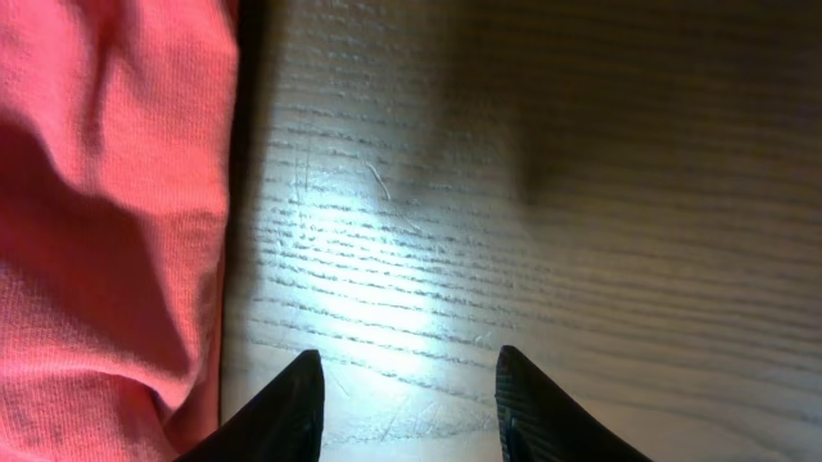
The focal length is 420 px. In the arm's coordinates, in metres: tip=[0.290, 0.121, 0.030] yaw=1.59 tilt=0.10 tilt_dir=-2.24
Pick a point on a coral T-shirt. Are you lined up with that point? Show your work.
Coral T-shirt: pixel (103, 231)
Going straight down, the gripper lands at: (417, 287)
Offset right in the image ≈ -0.102 m
Offset up in the image ≈ 0.017 m
Image right, in the arm's axes = (cos(yaw), sin(yaw)) = (cos(1.59), sin(1.59)) = (-0.019, 1.000)
Image up, in the arm's axes = (-sin(yaw), cos(yaw)) = (-1.000, -0.019)
Move = offset right * image right + offset up * image up = -0.102 * (-0.019, 1.000) + 0.017 * (-1.000, -0.019) = (-0.015, -0.102) m
Goal = tip + move = (0.290, 0.121) + (-0.015, -0.102) = (0.275, 0.019) m
Length of the move = sqrt((-0.015)^2 + (-0.102)^2) = 0.103 m
Lined up (within 0.02 m)? 0.103 >= 0.02, so no
